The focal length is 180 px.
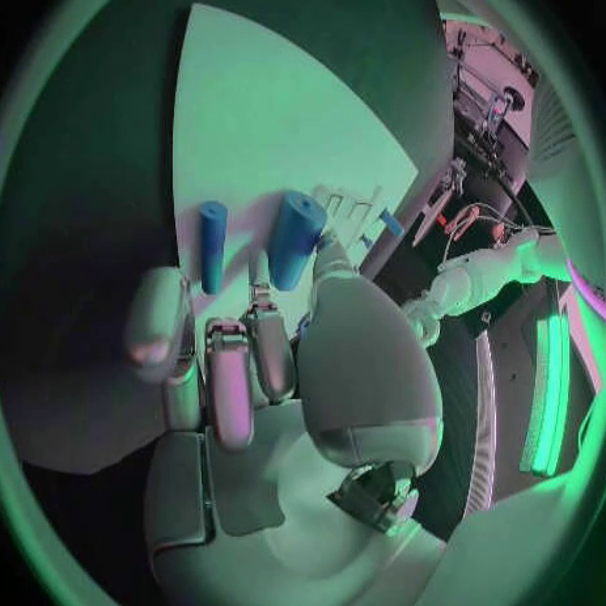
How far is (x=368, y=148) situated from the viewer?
0.462 ft

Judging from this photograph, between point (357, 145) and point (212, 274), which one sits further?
point (357, 145)

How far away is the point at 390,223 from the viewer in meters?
0.249

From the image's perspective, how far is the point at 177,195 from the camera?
68 millimetres

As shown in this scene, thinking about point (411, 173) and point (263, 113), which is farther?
point (411, 173)

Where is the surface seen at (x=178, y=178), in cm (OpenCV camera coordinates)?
(-5.9, -4.8, 6.4)

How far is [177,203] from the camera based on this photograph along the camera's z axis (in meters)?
0.071

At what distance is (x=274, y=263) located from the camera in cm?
13.5

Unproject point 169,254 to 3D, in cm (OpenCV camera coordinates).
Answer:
(-8.1, -2.3, 8.7)

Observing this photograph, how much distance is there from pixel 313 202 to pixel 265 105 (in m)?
0.064

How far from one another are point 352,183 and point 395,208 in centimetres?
22.1

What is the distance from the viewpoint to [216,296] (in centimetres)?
13.9

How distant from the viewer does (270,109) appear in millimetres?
70

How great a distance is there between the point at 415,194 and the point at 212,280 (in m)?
0.492

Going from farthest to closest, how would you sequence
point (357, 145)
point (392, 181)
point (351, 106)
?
1. point (392, 181)
2. point (357, 145)
3. point (351, 106)

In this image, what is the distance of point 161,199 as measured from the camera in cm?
6.5

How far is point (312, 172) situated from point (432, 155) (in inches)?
14.35

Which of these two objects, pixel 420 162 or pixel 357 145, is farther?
pixel 420 162

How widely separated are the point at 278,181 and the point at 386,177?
176mm

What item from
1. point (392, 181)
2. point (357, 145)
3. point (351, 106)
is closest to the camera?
point (351, 106)

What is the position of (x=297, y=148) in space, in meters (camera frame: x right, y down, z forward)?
(-0.003, -0.080, 0.098)

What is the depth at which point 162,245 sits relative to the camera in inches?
3.15

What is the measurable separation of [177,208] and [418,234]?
191.4 centimetres
